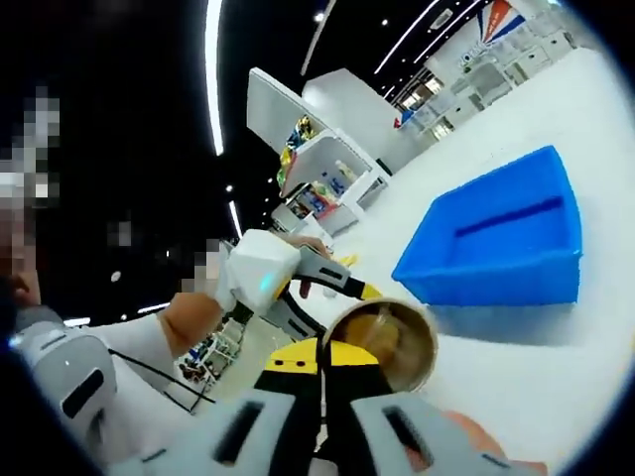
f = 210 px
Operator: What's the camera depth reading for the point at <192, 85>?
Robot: About 1.41m from the camera.
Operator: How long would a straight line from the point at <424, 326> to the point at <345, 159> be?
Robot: Approximately 1.30m.
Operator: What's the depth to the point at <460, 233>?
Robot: 0.30m from the camera.
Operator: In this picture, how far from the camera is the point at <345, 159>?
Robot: Around 1.28m.
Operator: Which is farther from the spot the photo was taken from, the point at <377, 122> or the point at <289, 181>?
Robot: the point at <377, 122>
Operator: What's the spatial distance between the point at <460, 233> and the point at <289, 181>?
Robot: Around 1.32m.
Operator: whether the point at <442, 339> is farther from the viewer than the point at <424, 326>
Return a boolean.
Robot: True
